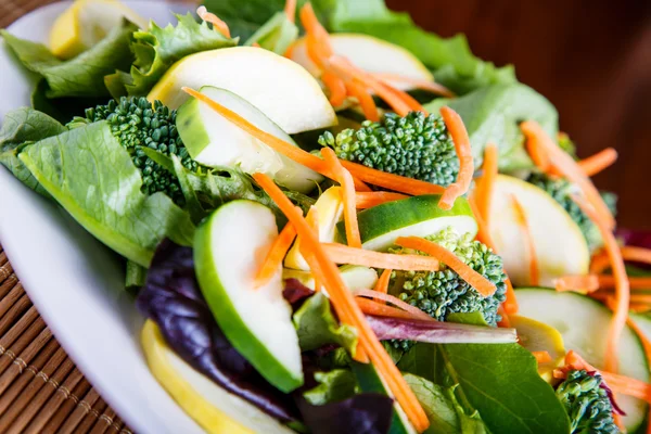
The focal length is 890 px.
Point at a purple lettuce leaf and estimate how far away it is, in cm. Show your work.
Location: (202, 331)
Edges: (152, 262), (280, 420)
Size in the image = √((280 − 152)² + (420 − 262)²) = 203 px
Physical size ≈ 4.7 cm
Distance from the camera = focal length × physical size / size in the image = 890 × 4.7 / 203 = 20.6 cm
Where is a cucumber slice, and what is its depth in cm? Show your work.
Location: (240, 296)
Edges: (220, 207), (281, 390)
Size in the image = √((281 − 220)² + (390 − 207)²) = 193 px
Physical size ≈ 4.4 cm
Distance from the camera = focal length × physical size / size in the image = 890 × 4.4 / 193 = 20.3 cm
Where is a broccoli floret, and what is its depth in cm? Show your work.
Location: (400, 147)
Edges: (321, 136), (456, 154)
Size in the image = √((456 − 321)² + (154 − 136)²) = 136 px
Physical size ≈ 3.9 cm
Distance from the camera = focal length × physical size / size in the image = 890 × 3.9 / 136 = 25.5 cm
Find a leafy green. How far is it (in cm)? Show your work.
Location: (105, 191)
Edges: (38, 141), (190, 243)
Size in the image = √((190 − 38)² + (243 − 141)²) = 183 px
Physical size ≈ 4.4 cm
Distance from the camera = focal length × physical size / size in the image = 890 × 4.4 / 183 = 21.4 cm
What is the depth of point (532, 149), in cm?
32.4
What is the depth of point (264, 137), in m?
0.227
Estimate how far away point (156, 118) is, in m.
0.228
